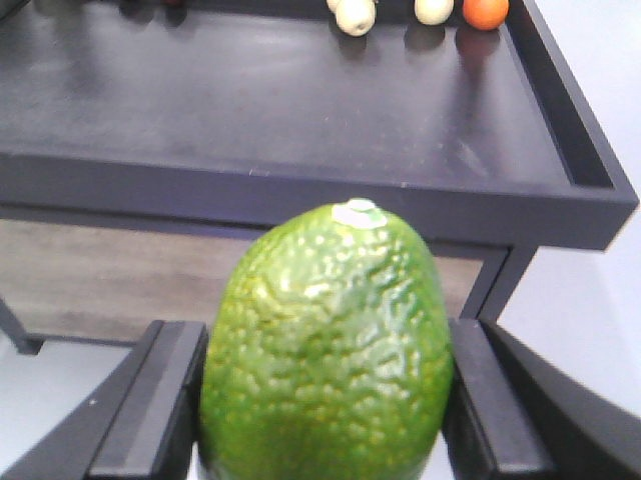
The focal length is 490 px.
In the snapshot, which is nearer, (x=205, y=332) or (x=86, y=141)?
(x=205, y=332)

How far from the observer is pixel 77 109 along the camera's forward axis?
32.60 inches

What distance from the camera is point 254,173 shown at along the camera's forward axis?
0.64m

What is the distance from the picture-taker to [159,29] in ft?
3.38

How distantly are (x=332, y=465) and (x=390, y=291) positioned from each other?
0.118ft

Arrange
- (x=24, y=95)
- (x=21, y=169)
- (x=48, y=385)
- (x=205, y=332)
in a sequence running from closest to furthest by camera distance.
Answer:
1. (x=205, y=332)
2. (x=21, y=169)
3. (x=24, y=95)
4. (x=48, y=385)

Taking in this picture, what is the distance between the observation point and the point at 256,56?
3.198 ft

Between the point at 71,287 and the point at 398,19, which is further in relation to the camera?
the point at 398,19

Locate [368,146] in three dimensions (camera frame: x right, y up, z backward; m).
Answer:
(0.078, 0.126, -0.795)

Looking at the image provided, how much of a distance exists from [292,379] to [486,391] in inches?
1.50

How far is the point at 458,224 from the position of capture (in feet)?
2.22

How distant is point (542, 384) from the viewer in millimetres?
89

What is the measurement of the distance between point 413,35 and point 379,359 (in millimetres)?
1071

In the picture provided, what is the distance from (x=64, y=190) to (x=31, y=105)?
0.24 metres

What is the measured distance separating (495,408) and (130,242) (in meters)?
0.87

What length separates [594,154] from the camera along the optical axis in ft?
2.31

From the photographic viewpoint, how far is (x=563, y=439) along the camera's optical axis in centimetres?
7.8

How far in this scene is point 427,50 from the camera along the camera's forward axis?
1018 mm

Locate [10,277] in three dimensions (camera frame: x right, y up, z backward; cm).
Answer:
(-61.8, -10.6, -99.6)

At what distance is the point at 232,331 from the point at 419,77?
91.5cm

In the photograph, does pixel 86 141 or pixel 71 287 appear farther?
pixel 71 287

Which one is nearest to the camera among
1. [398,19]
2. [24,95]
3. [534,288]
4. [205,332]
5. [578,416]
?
[578,416]

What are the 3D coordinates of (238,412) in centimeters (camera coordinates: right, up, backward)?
(-1.6, -3.8, -10.0)
